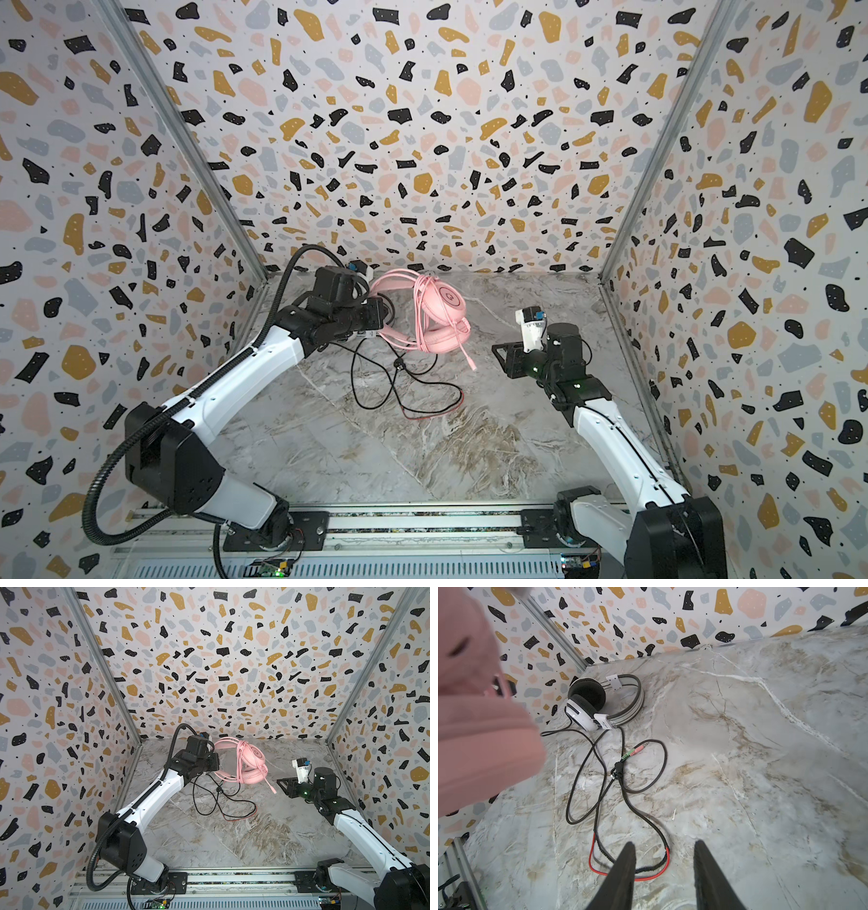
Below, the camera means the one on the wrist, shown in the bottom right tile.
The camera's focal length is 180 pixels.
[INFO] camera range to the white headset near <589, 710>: 18.3 inches
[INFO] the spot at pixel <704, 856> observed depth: 3.1 inches
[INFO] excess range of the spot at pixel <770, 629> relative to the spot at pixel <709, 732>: 2.1 inches
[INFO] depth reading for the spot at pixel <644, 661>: 23.2 inches
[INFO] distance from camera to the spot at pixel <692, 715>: 15.1 inches
